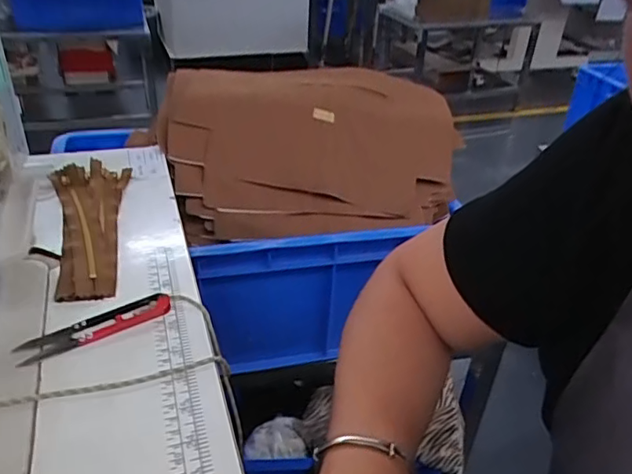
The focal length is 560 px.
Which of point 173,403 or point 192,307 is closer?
point 173,403

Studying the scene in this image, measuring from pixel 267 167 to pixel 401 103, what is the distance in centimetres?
22.2

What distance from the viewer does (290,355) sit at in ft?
2.358

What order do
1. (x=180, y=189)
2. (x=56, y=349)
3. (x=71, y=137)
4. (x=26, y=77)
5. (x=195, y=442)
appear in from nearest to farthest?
(x=195, y=442)
(x=56, y=349)
(x=180, y=189)
(x=71, y=137)
(x=26, y=77)

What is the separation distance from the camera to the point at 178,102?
703 millimetres

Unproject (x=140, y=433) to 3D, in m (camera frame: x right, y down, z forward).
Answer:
(-0.104, 0.117, 0.331)

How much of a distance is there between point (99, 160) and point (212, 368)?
0.296 m

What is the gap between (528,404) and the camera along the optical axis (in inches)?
42.64

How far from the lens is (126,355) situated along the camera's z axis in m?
0.378

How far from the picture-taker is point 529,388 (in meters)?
1.085

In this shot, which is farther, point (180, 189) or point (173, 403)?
point (180, 189)

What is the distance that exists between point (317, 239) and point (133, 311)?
0.868ft

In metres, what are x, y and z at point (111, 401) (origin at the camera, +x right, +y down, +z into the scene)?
(-0.128, 0.102, 0.348)

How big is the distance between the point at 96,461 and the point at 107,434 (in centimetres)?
1.7

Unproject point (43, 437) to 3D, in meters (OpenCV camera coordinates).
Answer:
(-0.158, 0.116, 0.323)

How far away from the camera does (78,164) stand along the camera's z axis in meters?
0.559

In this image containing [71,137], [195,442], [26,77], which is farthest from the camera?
[26,77]

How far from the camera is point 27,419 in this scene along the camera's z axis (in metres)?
0.331

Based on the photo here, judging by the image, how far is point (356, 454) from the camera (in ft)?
1.084

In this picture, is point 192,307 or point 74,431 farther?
point 192,307

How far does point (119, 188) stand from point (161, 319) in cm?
18.5

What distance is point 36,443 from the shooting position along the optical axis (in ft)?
1.047

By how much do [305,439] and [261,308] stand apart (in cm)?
29.9
